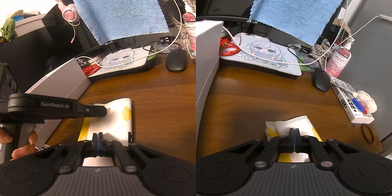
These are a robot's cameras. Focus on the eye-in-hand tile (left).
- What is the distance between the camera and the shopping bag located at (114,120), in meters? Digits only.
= 0.17
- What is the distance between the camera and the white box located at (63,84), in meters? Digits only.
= 0.31
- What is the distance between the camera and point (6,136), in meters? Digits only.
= 0.10
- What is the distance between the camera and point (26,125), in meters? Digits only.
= 0.13
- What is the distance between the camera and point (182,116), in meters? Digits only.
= 0.13
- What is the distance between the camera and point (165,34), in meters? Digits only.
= 0.33
